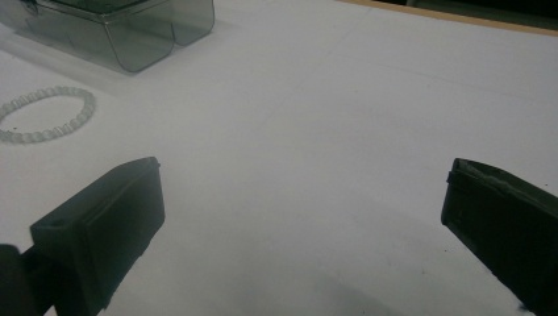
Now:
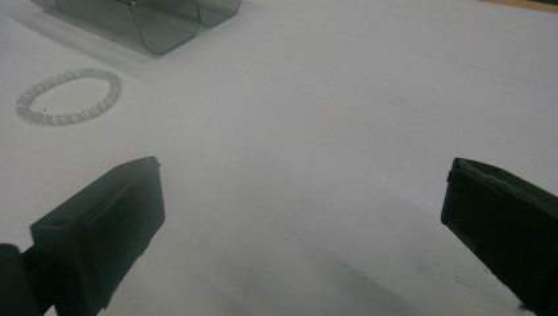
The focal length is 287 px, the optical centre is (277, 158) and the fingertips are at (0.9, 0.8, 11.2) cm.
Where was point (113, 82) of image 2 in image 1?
[87, 99]
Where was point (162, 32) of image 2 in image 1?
[137, 50]
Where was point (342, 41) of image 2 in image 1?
[311, 56]
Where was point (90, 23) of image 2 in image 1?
[63, 43]
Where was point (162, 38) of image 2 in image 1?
[137, 57]
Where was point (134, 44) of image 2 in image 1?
[109, 62]
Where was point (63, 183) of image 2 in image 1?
[35, 200]
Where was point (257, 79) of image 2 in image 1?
[230, 93]
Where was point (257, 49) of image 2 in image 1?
[230, 65]
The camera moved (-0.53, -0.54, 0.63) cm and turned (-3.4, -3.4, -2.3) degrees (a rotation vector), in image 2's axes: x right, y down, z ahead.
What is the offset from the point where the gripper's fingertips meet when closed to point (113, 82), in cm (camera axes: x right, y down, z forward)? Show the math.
In image 1: (87, 99)
Lens distortion: small
With the camera's turn undone = (87, 99) rotated by (3.4, 3.4, 2.3) degrees = (111, 76)
Shift in y = 76 − 82 = -6 px, too small to triangulate
Depth ≈ 21.0 cm
Right of the camera ≈ -12.2 cm
Down from the camera ≈ -5.6 cm
From the fingertips = (right, down, depth) − fingertips = (-12.2, -5.6, 21.0) − (0.9, 0.8, 11.2) = (-13.1, -6.4, 9.8) cm
Is that point where the fingertips would close? no
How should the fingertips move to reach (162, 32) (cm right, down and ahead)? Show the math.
In image 1: (137, 50)
Lens distortion: small
With the camera's turn undone = (137, 50) rotated by (3.4, 3.4, 2.3) degrees = (159, 28)
Shift in y = 28 − 32 = -4 px, too small to triangulate
Depth ≈ 22.7 cm
Right of the camera ≈ -9.2 cm
Down from the camera ≈ -10.1 cm
From the fingertips = (right, down, depth) − fingertips = (-9.2, -10.1, 22.7) − (0.9, 0.8, 11.2) = (-10.1, -10.9, 11.5) cm
Is that point where the fingertips would close? no
